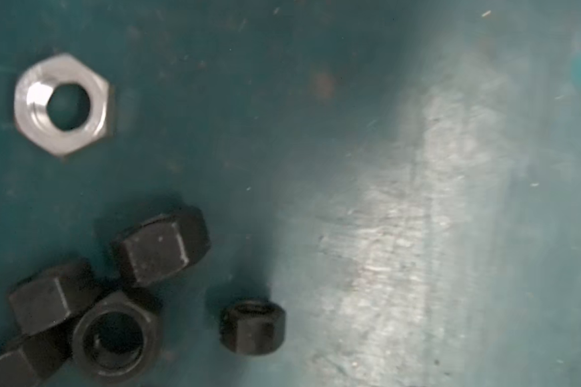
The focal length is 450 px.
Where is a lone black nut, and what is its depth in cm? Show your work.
Position in the image: (252, 326)
Edge pixels: (217, 325), (285, 328)
Apparent span = √((285 − 217)² + (328 − 325)²) = 68 px
Real span ≈ 2.0 cm
Depth = focal length × real span ÷ apparent span = 450 × 2.0 ÷ 68 = 13.2 cm
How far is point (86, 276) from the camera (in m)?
0.123
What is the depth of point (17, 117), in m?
0.119
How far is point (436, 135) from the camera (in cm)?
14.9
